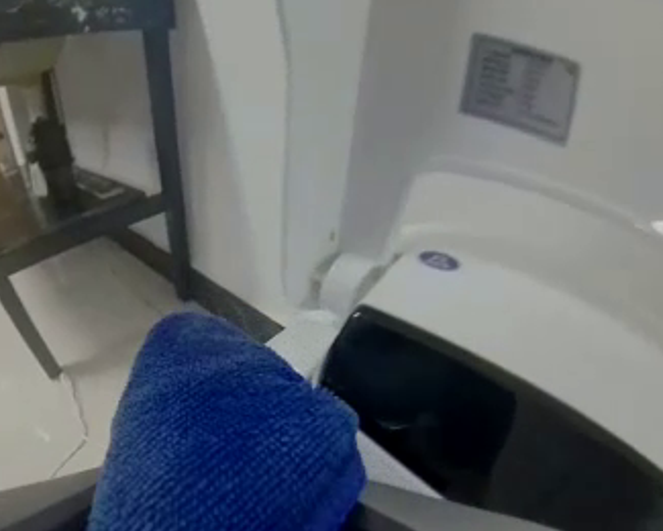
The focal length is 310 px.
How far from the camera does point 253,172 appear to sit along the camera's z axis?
0.589m

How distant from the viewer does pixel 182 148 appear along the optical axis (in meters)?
0.656

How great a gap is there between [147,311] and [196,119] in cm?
61.1

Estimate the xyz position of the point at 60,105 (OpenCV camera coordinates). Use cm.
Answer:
(-103.1, -72.2, 87.6)

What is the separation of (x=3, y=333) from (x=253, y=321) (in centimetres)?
85.3

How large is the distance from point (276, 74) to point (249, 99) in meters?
0.073

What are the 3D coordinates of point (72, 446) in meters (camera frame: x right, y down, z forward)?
(-0.559, 0.419, 0.457)

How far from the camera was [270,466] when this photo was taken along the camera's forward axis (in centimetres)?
5.9

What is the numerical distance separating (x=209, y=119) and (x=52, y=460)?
0.854 m

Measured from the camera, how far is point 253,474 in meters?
0.057

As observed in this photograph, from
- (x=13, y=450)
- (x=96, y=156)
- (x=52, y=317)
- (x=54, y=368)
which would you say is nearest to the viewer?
(x=13, y=450)

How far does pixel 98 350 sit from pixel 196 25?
0.857 meters

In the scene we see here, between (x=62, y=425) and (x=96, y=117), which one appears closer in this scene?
(x=62, y=425)

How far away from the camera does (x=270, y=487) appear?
2.25 inches

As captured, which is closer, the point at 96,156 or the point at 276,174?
the point at 276,174

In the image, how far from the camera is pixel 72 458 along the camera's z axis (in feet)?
1.435

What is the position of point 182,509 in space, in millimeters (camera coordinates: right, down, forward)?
(-27, 51, 47)

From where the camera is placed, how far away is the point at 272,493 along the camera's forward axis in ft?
0.187

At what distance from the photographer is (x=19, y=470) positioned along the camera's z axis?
357 mm

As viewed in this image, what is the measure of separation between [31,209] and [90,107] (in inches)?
19.06

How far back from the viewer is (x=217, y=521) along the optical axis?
0.049m

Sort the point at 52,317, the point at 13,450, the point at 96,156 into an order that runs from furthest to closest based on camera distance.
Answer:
the point at 96,156, the point at 52,317, the point at 13,450

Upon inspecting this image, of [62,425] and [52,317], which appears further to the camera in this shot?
[52,317]
